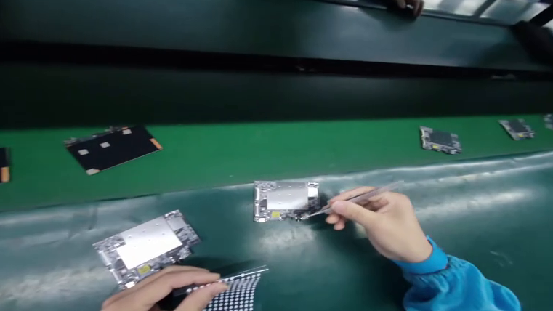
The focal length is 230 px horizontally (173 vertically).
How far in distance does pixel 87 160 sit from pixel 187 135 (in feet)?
0.418

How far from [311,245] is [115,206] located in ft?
0.817

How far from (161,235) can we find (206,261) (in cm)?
6.5

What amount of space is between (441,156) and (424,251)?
1.005ft

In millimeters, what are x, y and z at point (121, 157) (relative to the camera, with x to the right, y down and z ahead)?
(-201, 5, 308)

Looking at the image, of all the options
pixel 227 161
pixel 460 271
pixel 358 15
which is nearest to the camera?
pixel 460 271

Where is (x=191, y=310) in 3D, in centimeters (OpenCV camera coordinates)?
(-7.4, 17.9, 18.4)

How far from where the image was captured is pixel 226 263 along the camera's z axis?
0.851 ft

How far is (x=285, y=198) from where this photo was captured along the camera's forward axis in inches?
12.24

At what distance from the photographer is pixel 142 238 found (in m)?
0.255

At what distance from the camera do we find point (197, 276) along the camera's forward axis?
0.643 ft

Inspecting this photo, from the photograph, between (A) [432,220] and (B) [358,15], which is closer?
(A) [432,220]

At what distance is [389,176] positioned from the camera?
37.3 cm

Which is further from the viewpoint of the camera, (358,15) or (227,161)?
(358,15)

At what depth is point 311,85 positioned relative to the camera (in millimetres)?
510

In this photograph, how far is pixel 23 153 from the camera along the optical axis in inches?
11.62

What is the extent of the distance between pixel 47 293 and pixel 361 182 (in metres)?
0.406

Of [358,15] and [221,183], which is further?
[358,15]

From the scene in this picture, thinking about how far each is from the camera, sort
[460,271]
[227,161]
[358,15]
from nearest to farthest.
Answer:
[460,271], [227,161], [358,15]

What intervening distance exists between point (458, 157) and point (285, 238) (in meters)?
0.411

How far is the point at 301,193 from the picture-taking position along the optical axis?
1.044 feet

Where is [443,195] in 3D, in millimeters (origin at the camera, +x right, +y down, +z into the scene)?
(294, 93, 387)

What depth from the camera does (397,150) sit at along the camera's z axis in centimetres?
42.6
